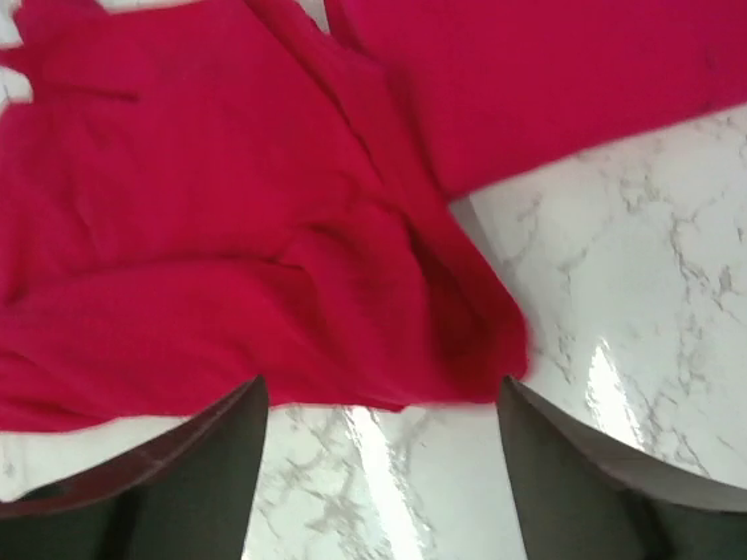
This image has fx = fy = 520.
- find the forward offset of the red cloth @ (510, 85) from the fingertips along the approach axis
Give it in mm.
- 148 mm
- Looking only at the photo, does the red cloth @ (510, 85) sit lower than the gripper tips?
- no
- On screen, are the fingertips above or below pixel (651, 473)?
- above
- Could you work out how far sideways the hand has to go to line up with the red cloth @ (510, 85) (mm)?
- 58 mm to the right
